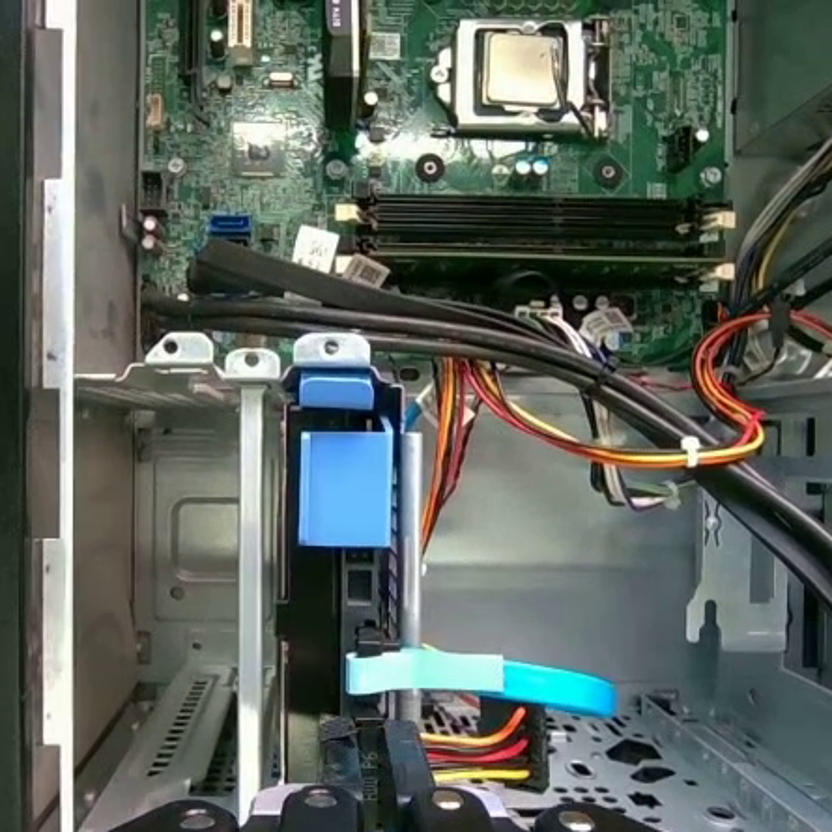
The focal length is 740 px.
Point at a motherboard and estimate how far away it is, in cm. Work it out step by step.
Position in the image: (522, 154)
Edges: (143, 181), (726, 181)
Size in the image = 726 - 143 = 583 px
Physical size ≈ 24.6 cm
Distance = focal length * physical size / size in the image = 740 * 24.6 / 583 = 31.2 cm
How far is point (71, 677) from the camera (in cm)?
16.1
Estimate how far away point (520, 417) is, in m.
0.246
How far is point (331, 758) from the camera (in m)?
0.172
